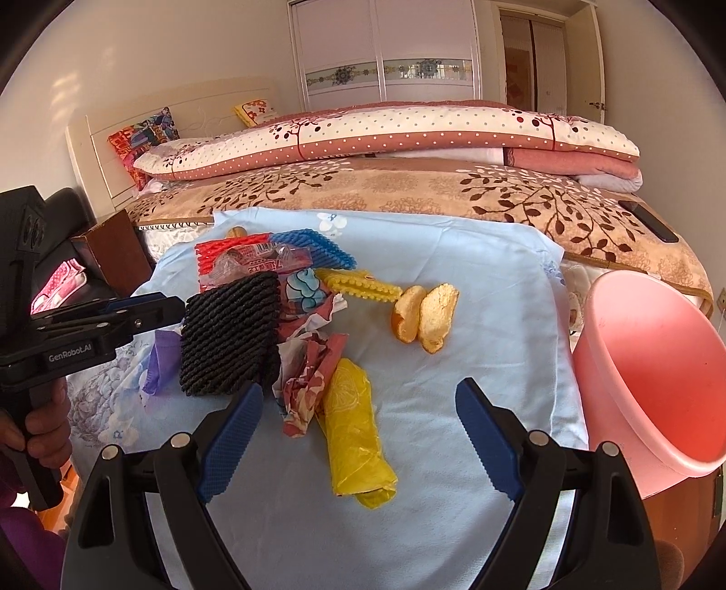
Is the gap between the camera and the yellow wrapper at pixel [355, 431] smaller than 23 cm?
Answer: Yes.
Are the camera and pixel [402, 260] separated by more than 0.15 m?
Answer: Yes.
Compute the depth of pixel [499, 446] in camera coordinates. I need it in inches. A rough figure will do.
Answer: 3 in.
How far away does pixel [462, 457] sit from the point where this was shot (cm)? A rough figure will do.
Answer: 14 cm.
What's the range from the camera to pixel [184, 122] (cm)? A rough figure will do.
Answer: 114 cm.
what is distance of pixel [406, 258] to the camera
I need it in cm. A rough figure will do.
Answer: 30 cm.
